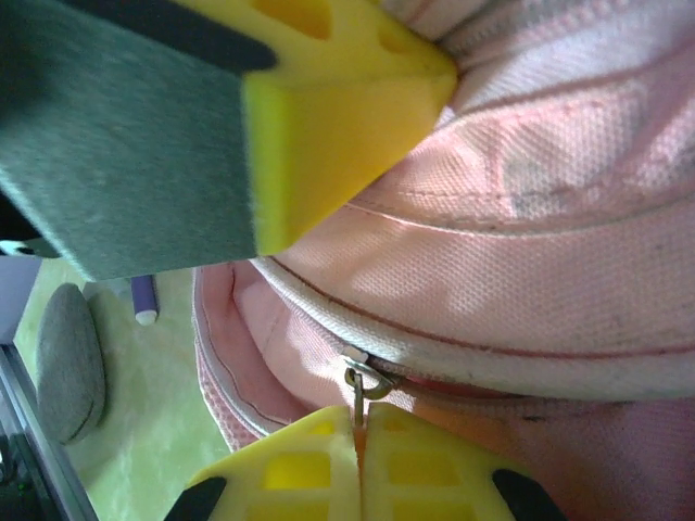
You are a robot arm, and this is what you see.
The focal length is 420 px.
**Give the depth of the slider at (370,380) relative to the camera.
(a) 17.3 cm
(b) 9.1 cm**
b

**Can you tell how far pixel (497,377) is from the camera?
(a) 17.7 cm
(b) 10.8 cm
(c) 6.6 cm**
c

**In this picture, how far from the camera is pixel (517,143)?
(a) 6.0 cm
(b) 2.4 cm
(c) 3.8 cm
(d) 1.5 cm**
a

